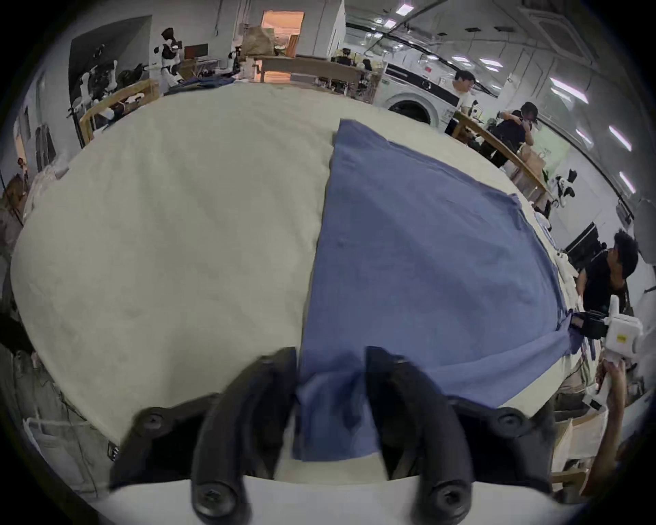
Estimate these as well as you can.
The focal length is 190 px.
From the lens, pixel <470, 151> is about seven hundred forty-two millimetres away.
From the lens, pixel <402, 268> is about one hundred seventy-eight millimetres away.
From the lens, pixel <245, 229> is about one hundred fifty-nine millimetres away.
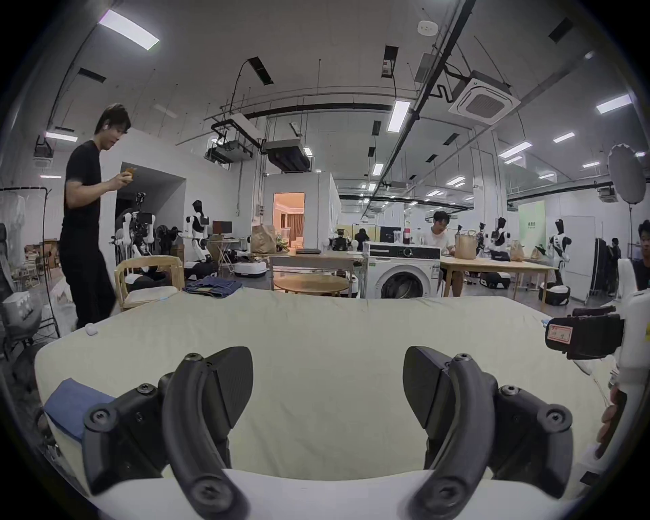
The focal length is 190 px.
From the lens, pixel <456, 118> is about four thousand one hundred sixty millimetres away.
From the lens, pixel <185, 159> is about three thousand five hundred ninety-eight millimetres away.
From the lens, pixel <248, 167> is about five thousand five hundred eighty millimetres away.
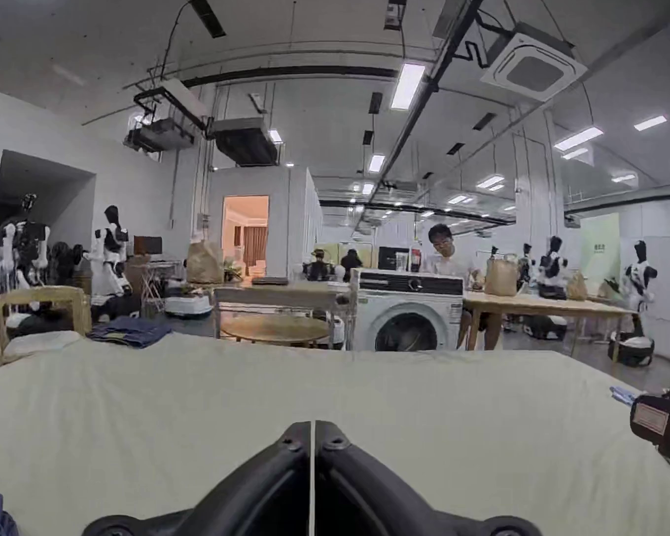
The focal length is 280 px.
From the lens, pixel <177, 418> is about four hundred fourteen millimetres away.
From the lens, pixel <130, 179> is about four thousand three hundred thirty-eight millimetres away.
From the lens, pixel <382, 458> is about three hundred seventy-nine millimetres away.
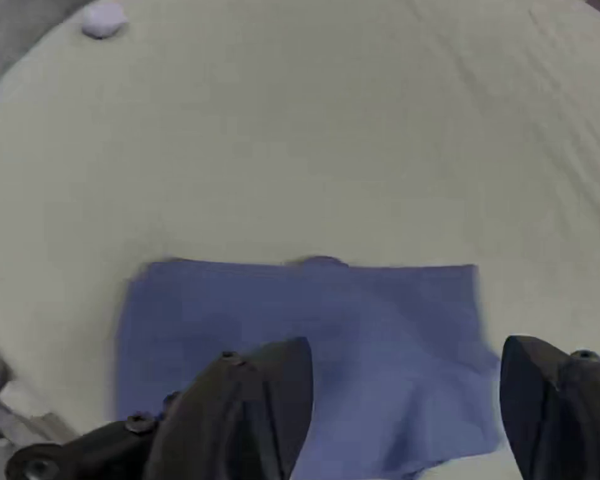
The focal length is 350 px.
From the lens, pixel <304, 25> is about three hundred fifty-seven millimetres away.
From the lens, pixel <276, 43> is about three hundred forty-three millimetres away.
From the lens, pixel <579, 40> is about four hundred forty millimetres away.
